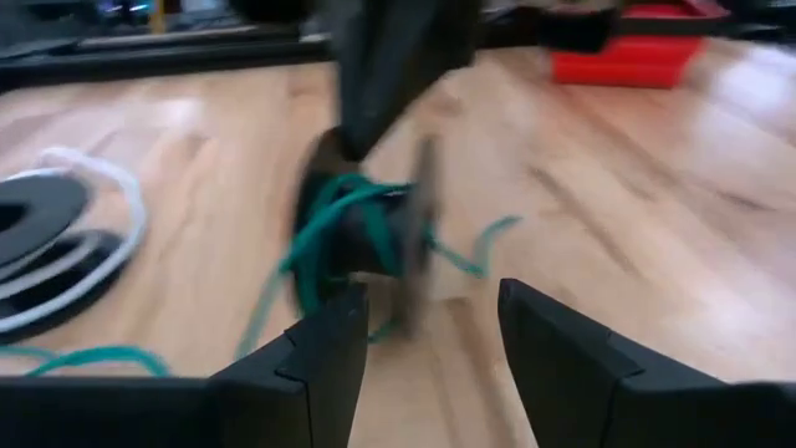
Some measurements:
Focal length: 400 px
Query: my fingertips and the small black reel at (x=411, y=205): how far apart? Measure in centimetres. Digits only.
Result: 3.4
